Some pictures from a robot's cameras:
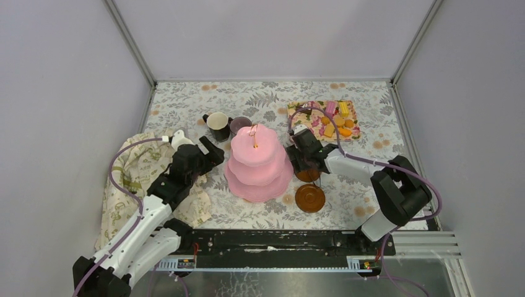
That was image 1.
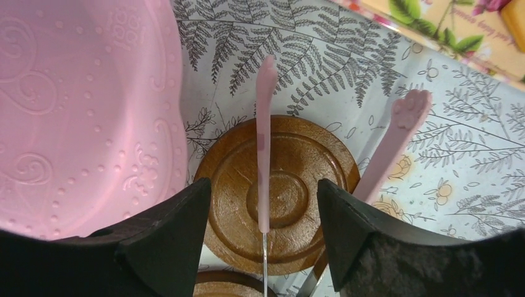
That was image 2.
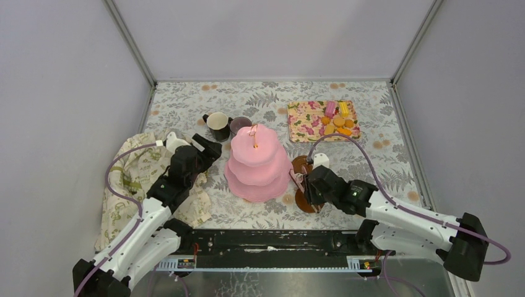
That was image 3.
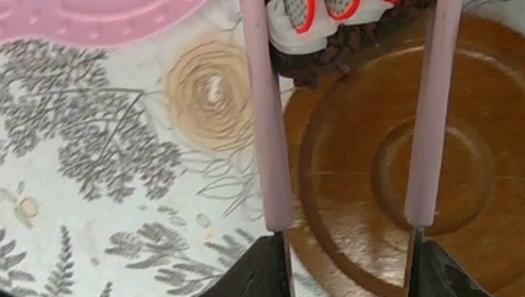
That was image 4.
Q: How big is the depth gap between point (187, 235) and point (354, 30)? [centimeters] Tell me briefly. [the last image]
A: 11.2 cm behind.
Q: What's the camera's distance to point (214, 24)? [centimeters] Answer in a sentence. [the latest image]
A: I'd say 22.6 cm.
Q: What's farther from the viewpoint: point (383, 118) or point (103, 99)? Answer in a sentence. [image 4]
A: Point (103, 99) lies farther out.
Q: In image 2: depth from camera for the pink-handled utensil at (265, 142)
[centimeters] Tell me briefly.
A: Roughly 14.9 cm from the viewpoint.
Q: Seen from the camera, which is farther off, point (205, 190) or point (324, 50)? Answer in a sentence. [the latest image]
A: It's point (205, 190).
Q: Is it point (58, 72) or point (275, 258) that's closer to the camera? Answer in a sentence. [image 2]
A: Point (58, 72) sits closer.
